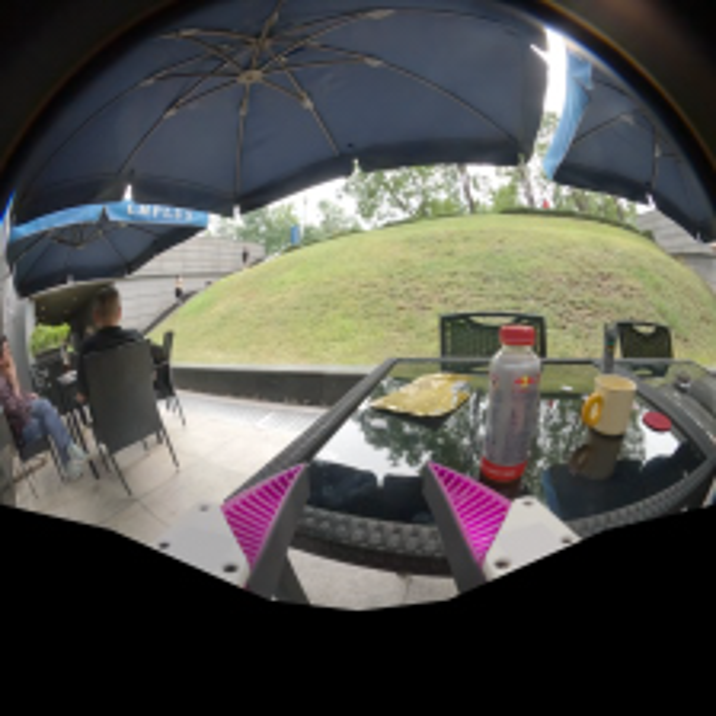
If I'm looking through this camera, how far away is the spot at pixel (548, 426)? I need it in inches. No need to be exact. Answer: Estimated at 15in.
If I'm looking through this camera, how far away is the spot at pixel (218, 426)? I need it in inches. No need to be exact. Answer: Estimated at 87in.
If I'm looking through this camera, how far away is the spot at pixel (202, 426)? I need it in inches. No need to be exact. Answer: Estimated at 87in.
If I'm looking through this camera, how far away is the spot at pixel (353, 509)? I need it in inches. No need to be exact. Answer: Estimated at 11in.
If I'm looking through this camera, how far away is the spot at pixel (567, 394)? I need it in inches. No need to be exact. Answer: Estimated at 19in.
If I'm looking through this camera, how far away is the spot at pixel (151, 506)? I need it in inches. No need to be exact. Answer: Estimated at 41in.
